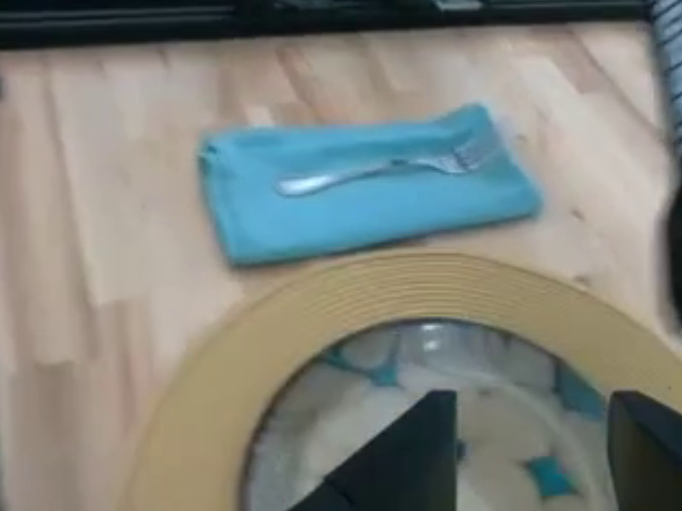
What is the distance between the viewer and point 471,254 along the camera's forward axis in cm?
49.8

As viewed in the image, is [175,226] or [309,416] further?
[175,226]

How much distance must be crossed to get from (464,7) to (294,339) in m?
0.428

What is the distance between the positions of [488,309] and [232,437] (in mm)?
183

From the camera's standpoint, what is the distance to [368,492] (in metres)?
0.070

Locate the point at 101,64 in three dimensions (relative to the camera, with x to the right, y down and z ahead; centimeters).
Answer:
(-18.5, -15.1, 61.2)

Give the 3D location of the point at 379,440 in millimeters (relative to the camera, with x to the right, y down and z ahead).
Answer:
(5, 22, 85)

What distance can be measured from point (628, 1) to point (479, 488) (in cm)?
62.8

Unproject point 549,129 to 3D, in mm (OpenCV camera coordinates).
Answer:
(187, -112, 616)

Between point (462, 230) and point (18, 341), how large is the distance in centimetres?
29.0

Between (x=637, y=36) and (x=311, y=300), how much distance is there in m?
0.528

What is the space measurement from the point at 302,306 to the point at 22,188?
0.674 ft

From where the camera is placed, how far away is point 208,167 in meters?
0.505

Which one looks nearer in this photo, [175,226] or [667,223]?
[667,223]

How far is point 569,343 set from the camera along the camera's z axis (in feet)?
1.473

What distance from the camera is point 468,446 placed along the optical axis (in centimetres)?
38.2

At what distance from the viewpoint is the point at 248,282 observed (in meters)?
0.468

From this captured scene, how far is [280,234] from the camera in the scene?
1.580 feet

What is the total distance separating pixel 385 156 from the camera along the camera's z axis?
0.552 metres

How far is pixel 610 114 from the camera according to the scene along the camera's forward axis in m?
0.643

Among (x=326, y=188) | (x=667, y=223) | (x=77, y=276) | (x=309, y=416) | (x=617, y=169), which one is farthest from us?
(x=617, y=169)

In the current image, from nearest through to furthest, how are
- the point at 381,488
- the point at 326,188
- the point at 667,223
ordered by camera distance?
the point at 381,488
the point at 667,223
the point at 326,188

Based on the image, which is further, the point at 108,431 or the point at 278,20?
the point at 278,20
